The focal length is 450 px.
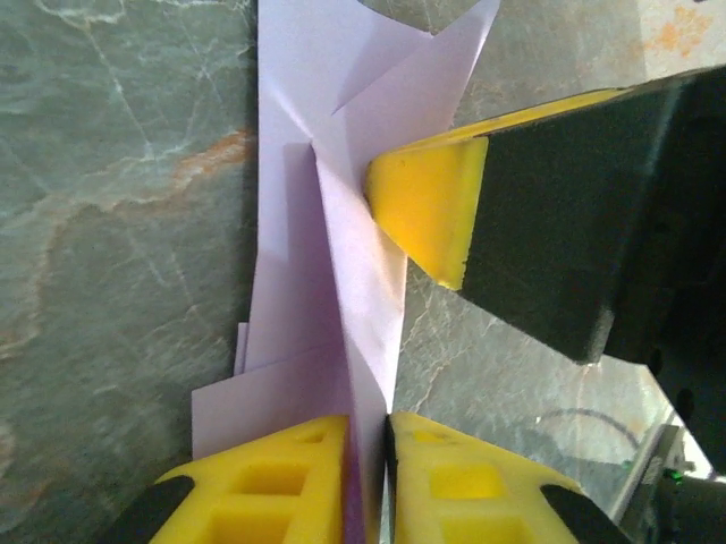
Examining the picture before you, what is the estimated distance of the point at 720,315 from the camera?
0.088m

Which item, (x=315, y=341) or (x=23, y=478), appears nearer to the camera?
(x=23, y=478)

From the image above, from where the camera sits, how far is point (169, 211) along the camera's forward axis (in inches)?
3.26

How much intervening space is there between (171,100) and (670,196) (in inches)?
3.94

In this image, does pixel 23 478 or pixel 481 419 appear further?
pixel 481 419

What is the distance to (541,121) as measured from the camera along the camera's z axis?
0.279 feet

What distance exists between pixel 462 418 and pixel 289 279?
85mm

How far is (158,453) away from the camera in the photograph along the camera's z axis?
0.253 ft

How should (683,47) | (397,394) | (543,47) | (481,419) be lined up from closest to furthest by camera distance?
(397,394), (481,419), (543,47), (683,47)

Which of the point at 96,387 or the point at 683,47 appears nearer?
the point at 96,387

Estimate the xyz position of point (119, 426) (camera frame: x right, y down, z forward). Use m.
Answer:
(-0.039, 0.025, 0.073)

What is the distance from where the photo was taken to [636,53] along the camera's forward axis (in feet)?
1.561

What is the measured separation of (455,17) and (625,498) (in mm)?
296

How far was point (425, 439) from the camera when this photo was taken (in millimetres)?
80

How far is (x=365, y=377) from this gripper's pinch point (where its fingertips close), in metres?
0.014

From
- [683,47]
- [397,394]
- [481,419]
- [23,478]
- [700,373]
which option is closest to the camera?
[23,478]

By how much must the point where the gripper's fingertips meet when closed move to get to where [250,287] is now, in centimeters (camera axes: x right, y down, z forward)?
(-2.4, -3.2, 0.1)

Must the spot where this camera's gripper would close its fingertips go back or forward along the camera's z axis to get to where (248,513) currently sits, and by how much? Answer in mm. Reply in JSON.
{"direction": "back", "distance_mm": 34}

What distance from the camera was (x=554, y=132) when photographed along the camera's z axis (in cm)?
8.5

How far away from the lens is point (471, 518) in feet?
0.190

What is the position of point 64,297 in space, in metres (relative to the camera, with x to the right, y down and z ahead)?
(-0.046, 0.004, 0.069)

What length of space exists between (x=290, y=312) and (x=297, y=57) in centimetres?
6.3

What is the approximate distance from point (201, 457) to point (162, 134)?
6.1 cm

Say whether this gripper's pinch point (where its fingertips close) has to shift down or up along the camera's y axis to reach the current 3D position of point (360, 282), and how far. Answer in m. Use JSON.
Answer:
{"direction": "up", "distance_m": 0.032}

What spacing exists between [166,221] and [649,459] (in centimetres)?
38.9

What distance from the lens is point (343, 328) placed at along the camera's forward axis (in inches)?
4.17

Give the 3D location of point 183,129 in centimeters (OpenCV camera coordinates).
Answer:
(-3.4, -2.8, 8.6)
